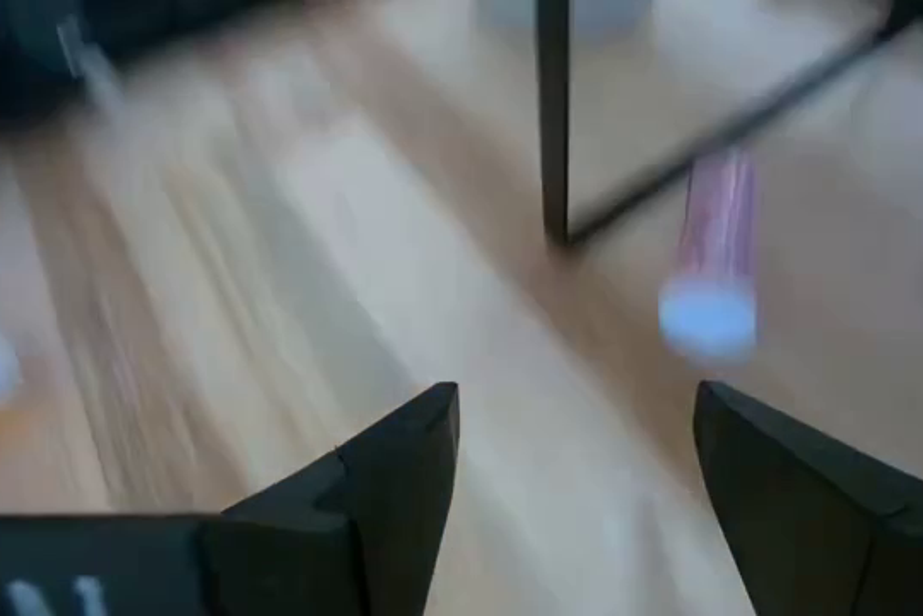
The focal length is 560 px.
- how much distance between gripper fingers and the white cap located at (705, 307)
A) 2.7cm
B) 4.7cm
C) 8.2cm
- C
